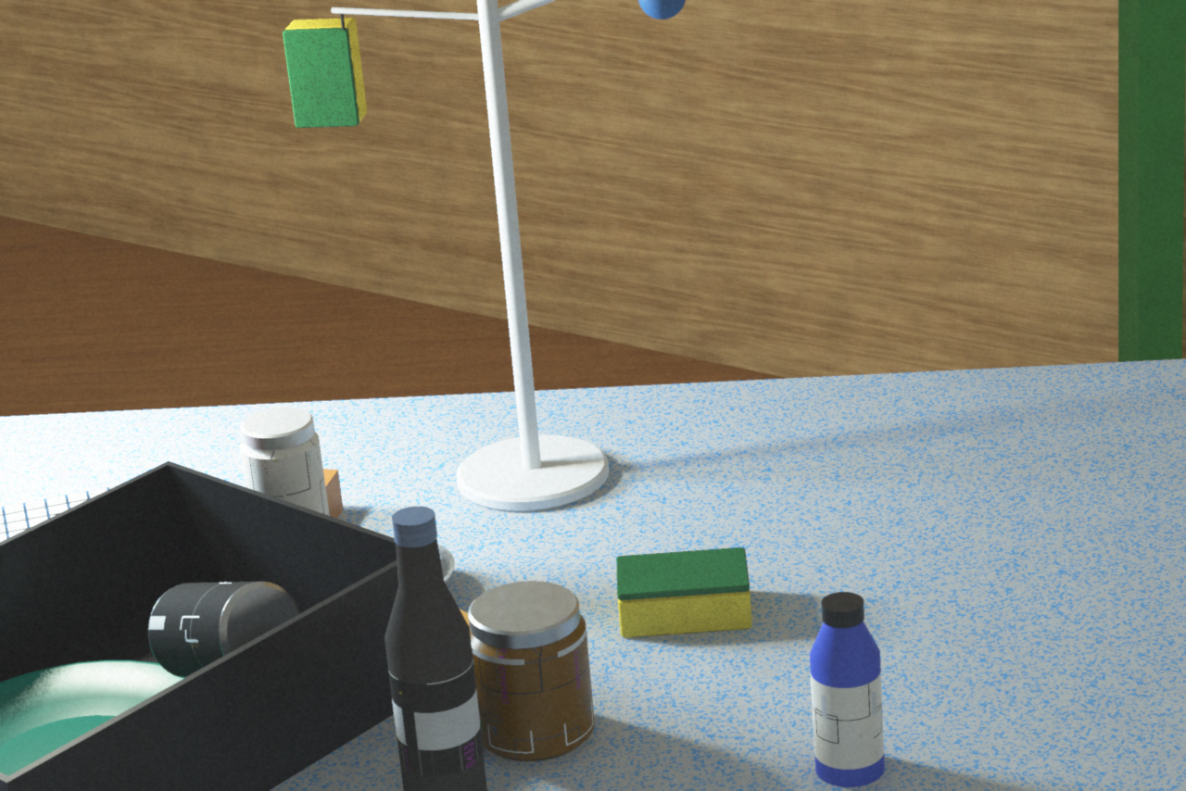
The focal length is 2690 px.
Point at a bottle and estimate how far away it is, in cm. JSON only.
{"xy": [846, 696], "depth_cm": 188.9}
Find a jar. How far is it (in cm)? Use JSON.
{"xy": [531, 671], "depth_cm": 194.8}
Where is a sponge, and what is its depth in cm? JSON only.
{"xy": [683, 592], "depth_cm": 212.9}
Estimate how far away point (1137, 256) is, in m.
3.829
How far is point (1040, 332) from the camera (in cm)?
432.5
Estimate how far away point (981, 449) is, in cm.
241.5
